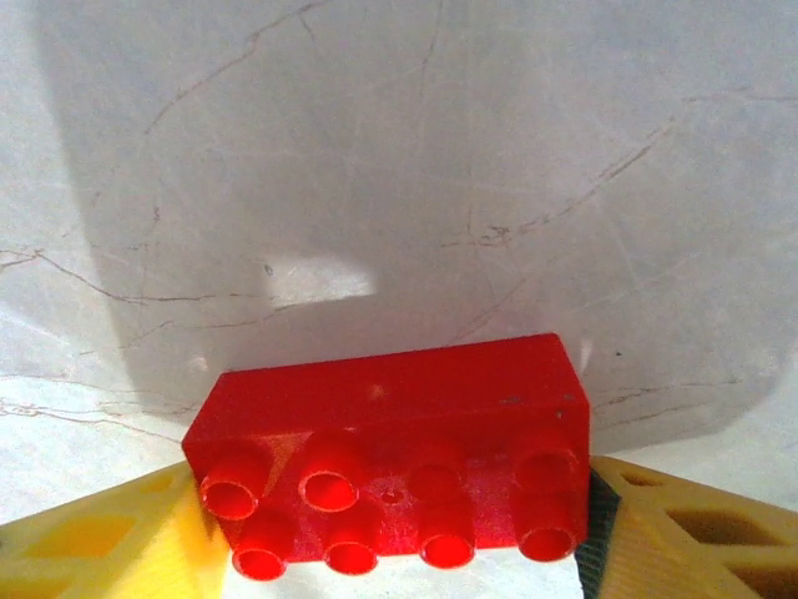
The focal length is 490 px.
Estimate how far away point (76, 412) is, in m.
0.100
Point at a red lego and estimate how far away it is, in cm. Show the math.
Location: (392, 462)
Endpoints: (198, 489), (590, 442)
Apparent size = √((590 − 198)² + (489 − 442)²) = 395 px
Real size ≈ 6.1 cm
Distance from the camera = focal length × real size / apparent size = 490 × 6.1 / 395 = 7.6 cm
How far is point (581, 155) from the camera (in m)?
0.072
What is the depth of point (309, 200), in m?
0.077
